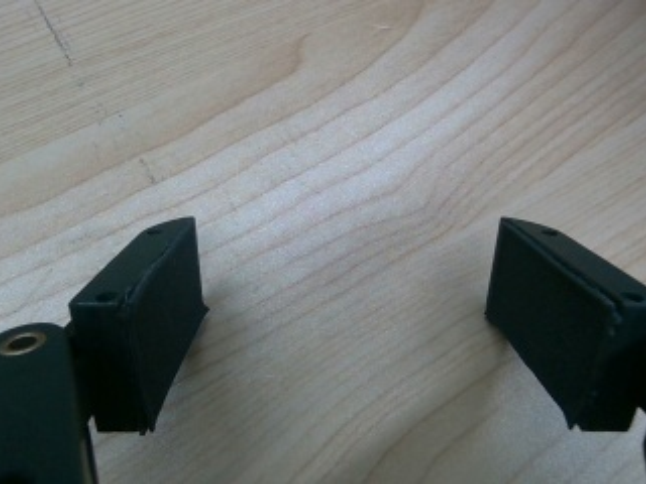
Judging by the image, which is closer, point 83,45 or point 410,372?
point 410,372

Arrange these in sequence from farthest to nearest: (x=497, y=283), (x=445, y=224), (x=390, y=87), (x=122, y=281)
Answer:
(x=390, y=87) → (x=445, y=224) → (x=497, y=283) → (x=122, y=281)

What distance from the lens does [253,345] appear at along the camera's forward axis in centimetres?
10.5

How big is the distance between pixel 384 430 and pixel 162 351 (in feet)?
0.177

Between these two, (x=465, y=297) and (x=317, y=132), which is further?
(x=317, y=132)

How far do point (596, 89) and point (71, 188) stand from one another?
16.4 centimetres

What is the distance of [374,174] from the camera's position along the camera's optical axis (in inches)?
5.02

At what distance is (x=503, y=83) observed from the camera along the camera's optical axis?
0.473 ft

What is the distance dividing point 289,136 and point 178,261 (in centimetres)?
6.6

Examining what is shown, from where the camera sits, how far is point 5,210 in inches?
4.60

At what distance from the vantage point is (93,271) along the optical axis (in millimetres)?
110

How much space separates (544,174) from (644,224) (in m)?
0.030

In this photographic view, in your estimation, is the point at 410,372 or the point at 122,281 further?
the point at 410,372

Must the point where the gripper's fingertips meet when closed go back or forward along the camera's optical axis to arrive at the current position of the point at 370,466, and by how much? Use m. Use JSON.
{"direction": "back", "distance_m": 0.019}

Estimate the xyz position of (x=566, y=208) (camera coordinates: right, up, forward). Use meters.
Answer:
(0.069, 0.009, 0.125)

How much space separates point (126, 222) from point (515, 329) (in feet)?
0.323

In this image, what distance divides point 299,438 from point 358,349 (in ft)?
0.079

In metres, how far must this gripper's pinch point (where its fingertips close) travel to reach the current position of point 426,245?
0.022

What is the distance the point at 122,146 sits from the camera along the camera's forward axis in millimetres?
128

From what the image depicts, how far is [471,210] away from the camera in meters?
0.123

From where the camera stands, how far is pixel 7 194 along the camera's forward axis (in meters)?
0.119

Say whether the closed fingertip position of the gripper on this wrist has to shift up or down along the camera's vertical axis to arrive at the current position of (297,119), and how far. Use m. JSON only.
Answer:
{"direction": "up", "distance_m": 0.045}

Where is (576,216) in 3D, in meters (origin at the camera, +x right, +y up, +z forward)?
(0.071, 0.007, 0.124)

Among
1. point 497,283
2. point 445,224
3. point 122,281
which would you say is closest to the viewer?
point 122,281

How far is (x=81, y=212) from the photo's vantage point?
117 mm

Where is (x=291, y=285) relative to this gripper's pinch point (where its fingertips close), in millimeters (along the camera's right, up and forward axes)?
(-15, -3, -2)

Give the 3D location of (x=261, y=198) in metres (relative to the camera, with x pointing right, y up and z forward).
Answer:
(-0.017, 0.012, 0.122)
